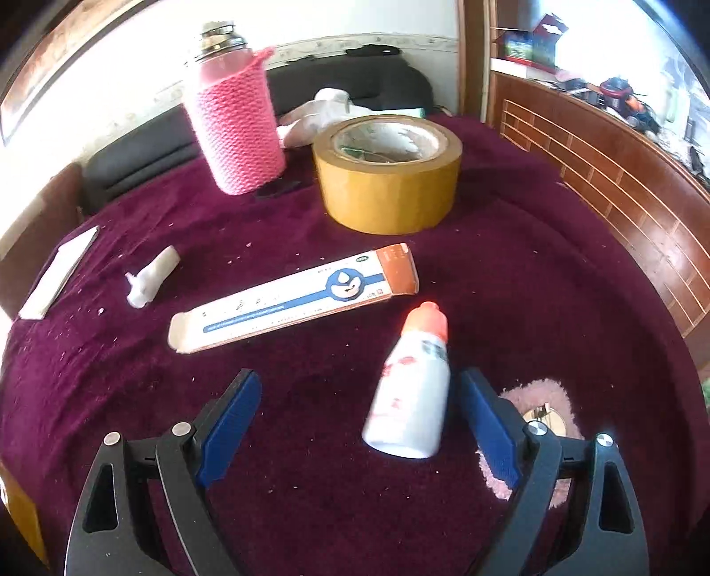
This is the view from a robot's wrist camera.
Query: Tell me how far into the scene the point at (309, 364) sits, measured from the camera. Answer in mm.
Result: 125mm
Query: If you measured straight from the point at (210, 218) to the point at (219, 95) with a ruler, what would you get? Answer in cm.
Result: 11.4cm
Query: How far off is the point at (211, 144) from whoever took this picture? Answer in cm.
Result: 18.8cm
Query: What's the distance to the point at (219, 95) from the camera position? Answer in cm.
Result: 15.4cm
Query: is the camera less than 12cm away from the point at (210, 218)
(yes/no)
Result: No
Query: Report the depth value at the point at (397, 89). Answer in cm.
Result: 87.2cm
